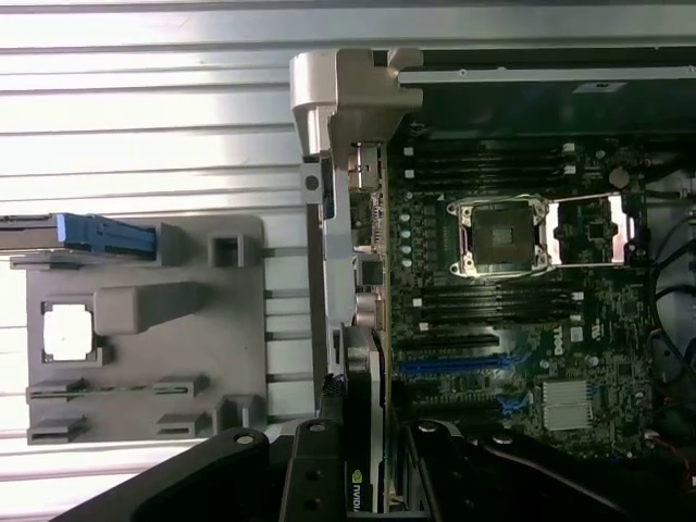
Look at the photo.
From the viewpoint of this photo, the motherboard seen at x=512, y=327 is 0.40 meters away.
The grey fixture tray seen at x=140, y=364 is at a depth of 0.40 meters.
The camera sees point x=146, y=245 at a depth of 0.35 meters.
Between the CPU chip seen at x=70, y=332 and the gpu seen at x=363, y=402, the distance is 0.35 meters.
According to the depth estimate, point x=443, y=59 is 0.25 meters from the camera.
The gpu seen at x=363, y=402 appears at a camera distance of 0.14 meters.
